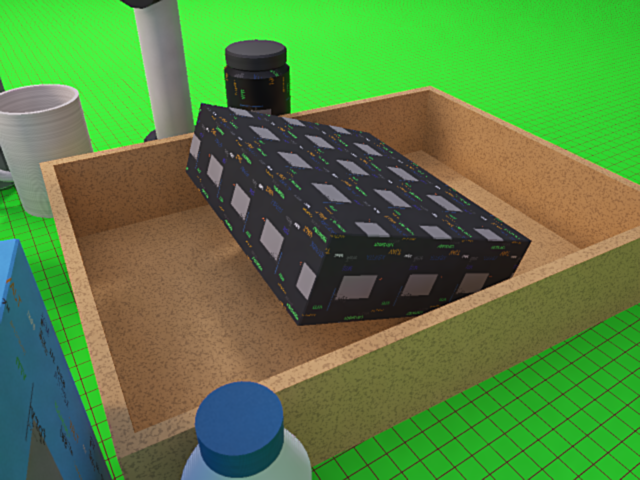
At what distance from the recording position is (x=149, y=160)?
46.6 cm

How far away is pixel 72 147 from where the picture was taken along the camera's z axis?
1.576 ft

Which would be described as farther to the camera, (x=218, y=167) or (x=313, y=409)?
(x=218, y=167)

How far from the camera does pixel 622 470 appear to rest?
0.971ft

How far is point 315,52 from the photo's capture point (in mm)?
955

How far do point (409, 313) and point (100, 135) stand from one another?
1.594 feet

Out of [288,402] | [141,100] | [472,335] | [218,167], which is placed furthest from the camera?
[141,100]

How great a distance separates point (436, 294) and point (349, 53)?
0.707 metres

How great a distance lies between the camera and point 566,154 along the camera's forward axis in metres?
0.452

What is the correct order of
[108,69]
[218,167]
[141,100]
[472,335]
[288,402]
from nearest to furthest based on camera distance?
[288,402] < [472,335] < [218,167] < [141,100] < [108,69]

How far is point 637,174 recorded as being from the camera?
1.912 feet

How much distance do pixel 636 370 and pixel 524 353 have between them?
75 mm

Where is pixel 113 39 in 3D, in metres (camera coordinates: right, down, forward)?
(-0.394, -0.383, 1.016)

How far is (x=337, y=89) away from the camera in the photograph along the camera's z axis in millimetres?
797

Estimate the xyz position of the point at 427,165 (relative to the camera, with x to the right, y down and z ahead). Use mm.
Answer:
(119, -83, 590)

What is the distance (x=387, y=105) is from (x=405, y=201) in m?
0.234

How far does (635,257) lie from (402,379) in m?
0.194

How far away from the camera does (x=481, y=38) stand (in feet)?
3.417

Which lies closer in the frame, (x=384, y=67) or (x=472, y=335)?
(x=472, y=335)

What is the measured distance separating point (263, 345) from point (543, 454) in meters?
0.185

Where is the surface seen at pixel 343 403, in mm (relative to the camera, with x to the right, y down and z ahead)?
(12, 86, 278)

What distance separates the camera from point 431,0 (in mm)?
1335

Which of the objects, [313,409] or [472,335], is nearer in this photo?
[313,409]
